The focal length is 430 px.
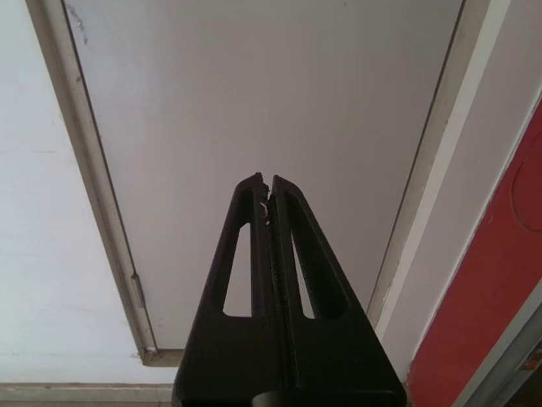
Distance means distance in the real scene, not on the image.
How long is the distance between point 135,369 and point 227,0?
924mm

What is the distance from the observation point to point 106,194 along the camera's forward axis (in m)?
0.730

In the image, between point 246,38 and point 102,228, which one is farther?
point 102,228

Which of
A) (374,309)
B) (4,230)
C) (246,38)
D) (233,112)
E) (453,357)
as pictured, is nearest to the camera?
(246,38)

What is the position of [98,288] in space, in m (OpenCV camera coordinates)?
(-0.360, 0.176, 0.853)

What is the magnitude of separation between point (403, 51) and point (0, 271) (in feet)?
2.713

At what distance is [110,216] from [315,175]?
37.8cm

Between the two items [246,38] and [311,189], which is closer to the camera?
[246,38]

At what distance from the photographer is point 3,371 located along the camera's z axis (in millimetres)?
1075

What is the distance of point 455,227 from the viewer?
0.771 metres

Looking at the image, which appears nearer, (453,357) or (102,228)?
(102,228)

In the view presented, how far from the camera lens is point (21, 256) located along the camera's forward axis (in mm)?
779

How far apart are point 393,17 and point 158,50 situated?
1.024 ft

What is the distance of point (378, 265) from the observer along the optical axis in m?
0.887

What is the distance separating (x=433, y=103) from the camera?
0.657 metres

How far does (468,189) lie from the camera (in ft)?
2.354

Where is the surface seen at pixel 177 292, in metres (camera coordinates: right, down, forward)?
(-0.207, 0.194, 0.919)

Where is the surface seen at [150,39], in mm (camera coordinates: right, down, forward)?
(-163, -220, 559)

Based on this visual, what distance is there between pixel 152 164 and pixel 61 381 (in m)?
0.795

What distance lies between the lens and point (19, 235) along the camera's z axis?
2.434 ft

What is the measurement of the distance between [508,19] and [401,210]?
0.344 metres

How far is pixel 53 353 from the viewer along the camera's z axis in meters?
1.015

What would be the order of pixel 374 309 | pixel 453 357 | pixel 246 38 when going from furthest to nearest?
pixel 374 309 → pixel 453 357 → pixel 246 38
